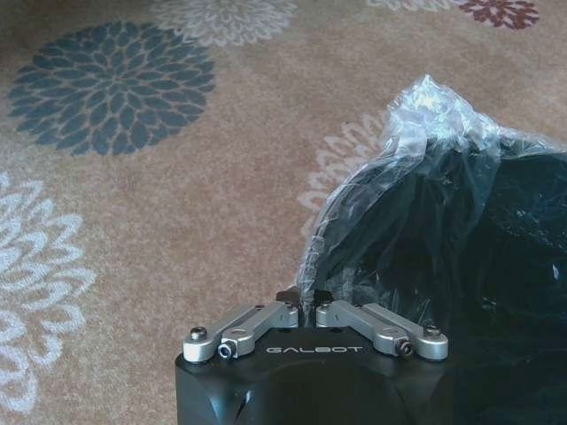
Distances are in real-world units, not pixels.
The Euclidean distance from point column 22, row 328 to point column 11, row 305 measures 3.7 cm.
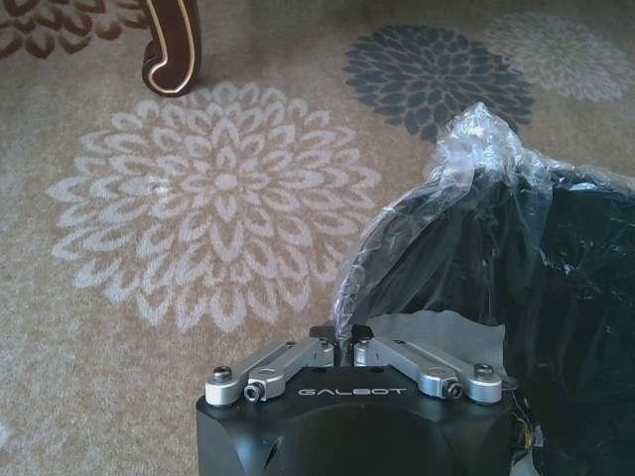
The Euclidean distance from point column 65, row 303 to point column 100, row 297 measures 3.7 cm.
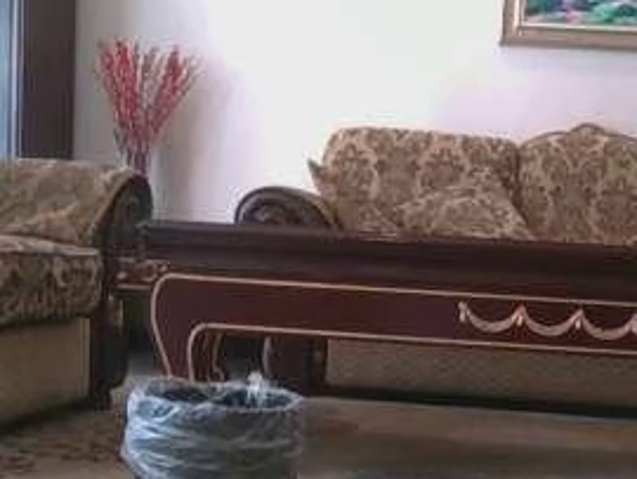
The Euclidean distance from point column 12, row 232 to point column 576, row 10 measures 235.7 cm.
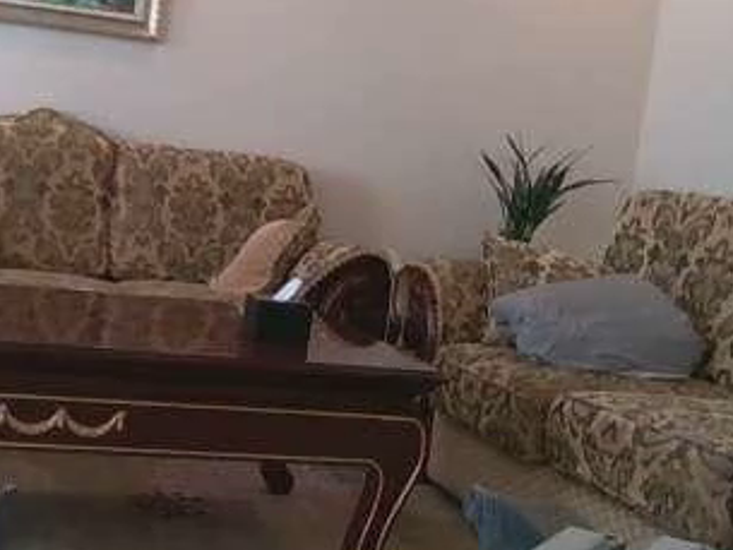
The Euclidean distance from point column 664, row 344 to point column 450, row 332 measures 57.1 cm.
